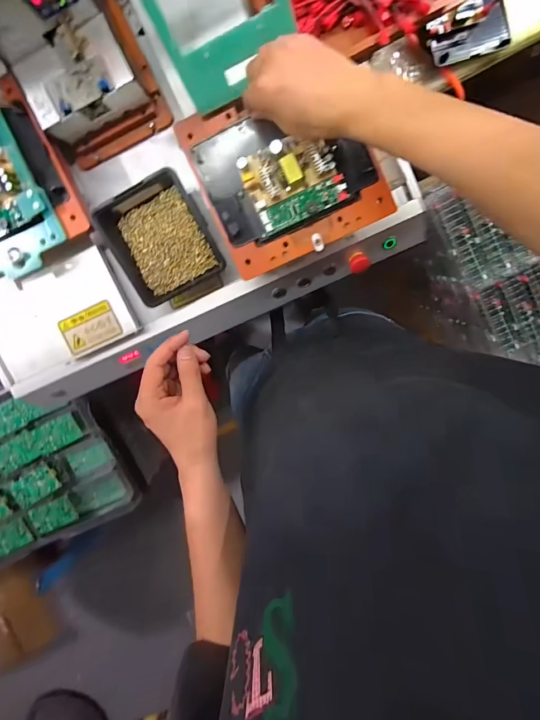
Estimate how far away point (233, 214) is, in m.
0.391
